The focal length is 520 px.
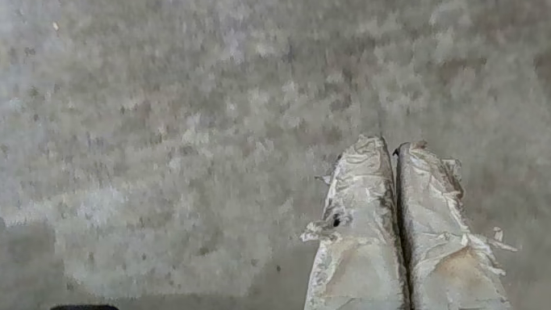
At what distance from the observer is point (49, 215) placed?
69.2 centimetres

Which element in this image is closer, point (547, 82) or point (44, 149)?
point (547, 82)

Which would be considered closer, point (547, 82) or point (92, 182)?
point (547, 82)

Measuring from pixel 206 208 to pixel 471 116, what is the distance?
13.35 inches

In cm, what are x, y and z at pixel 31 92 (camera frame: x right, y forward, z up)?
(-31.4, 73.5, 8.0)

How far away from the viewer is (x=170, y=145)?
2.221 ft

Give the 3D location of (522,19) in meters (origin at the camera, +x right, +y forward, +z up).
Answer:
(0.303, 0.614, 0.167)

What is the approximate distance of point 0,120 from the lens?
2.416 feet

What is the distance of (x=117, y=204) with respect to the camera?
0.676m

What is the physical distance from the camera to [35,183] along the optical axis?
70.6 centimetres

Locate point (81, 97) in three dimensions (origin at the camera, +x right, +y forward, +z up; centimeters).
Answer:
(-24.6, 71.8, 7.3)

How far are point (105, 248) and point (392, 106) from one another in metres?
0.393

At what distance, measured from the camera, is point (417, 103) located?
620 millimetres

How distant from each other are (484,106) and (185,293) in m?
0.423

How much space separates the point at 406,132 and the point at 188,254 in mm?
301

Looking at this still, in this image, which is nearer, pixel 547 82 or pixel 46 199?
pixel 547 82

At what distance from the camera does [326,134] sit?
0.636m

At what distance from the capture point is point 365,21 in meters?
0.657

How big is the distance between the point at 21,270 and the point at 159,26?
35.4cm

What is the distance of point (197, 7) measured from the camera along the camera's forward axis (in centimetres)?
71.1

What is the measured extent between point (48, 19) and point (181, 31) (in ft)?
0.614
